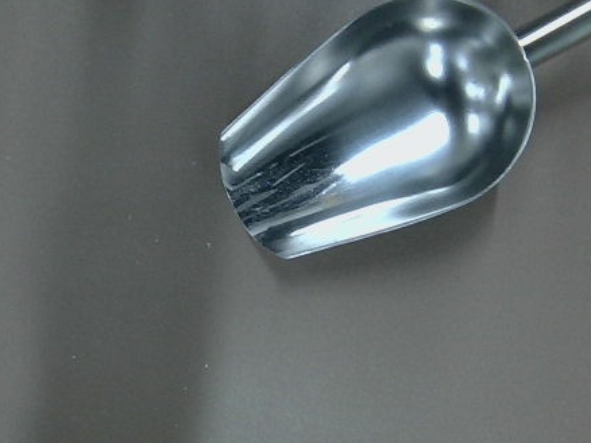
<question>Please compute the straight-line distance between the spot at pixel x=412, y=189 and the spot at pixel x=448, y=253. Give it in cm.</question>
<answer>4 centimeters</answer>
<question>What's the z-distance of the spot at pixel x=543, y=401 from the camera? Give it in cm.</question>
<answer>32 centimeters</answer>
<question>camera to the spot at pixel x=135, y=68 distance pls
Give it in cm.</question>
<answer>32 centimeters</answer>
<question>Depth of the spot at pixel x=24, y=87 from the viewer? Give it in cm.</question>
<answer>32 centimeters</answer>
